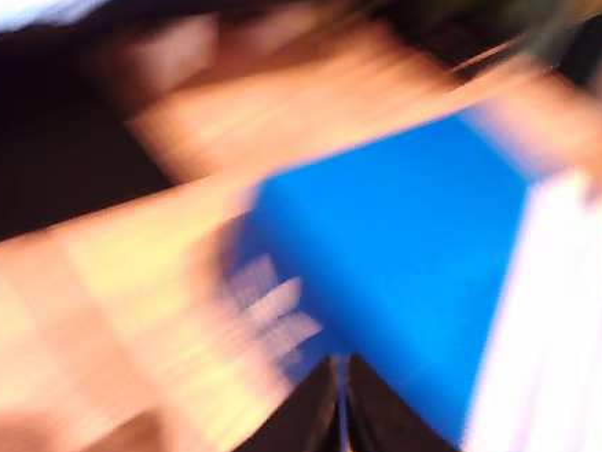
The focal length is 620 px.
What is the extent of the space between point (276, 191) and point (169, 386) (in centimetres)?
12.8

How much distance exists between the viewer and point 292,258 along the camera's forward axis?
11.80 inches

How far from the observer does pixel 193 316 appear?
0.38 meters

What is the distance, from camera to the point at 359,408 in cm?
10.5

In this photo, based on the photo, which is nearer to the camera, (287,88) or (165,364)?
(165,364)

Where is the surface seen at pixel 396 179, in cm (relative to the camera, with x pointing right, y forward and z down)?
(5.3, 34.1, -2.6)

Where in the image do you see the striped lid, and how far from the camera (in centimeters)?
[421, 245], 31.1 centimeters

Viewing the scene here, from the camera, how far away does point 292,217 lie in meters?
0.30

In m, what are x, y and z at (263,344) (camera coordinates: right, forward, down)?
(-0.021, 0.350, 0.067)

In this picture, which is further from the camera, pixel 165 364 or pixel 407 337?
pixel 165 364

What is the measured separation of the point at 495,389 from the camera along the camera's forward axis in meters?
0.27

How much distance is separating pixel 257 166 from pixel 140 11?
0.16 m

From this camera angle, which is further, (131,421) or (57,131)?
(57,131)

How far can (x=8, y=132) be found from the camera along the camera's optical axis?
0.42m

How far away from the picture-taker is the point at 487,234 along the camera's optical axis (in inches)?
13.10

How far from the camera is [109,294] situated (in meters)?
0.37

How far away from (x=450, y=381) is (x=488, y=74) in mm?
531

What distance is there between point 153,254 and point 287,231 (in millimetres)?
136
